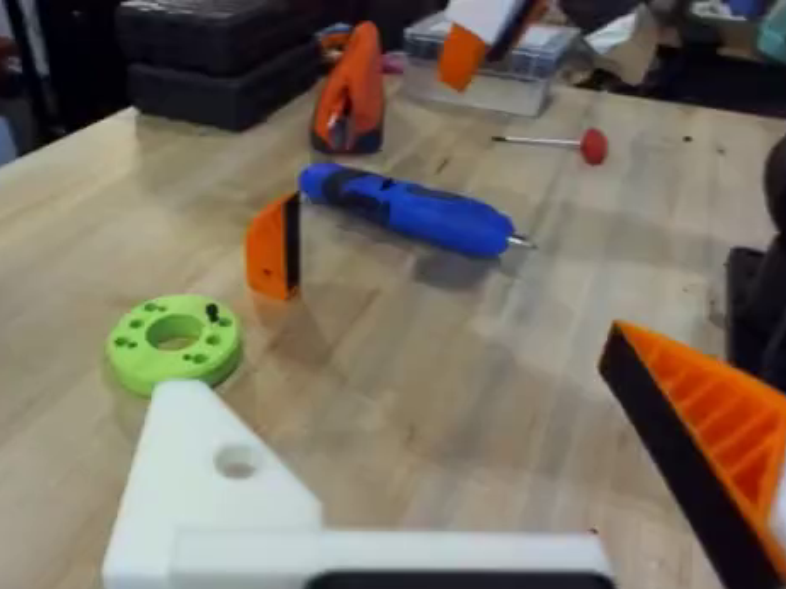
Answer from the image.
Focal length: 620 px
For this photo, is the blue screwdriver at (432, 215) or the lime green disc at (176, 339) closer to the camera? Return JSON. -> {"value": "lime green disc"}
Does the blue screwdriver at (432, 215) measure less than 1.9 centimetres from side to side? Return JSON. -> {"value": false}
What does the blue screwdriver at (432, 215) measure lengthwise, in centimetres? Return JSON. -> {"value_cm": 22.0}
